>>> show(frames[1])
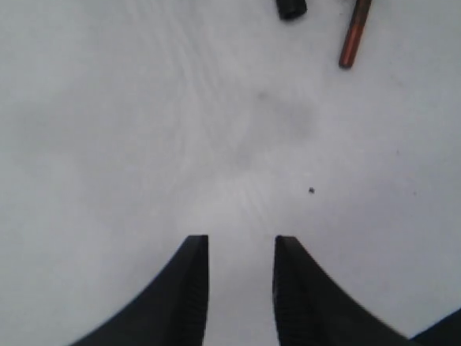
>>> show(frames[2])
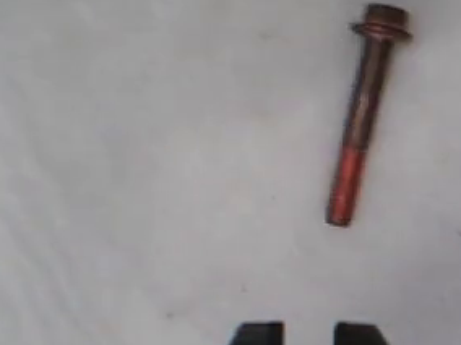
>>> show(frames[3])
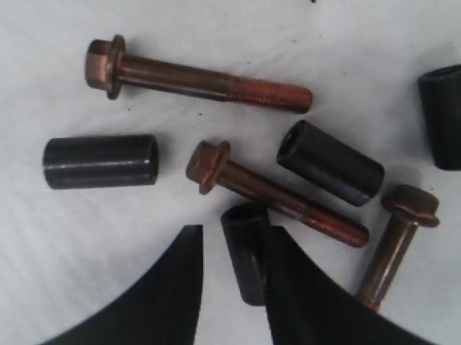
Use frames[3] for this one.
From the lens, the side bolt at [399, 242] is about 0.13 meters away.
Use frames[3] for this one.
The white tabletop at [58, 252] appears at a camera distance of 0.14 meters.
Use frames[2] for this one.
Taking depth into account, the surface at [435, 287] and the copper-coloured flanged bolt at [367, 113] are 0.07 meters apart.
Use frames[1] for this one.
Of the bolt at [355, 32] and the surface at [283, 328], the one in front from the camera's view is the surface at [283, 328].
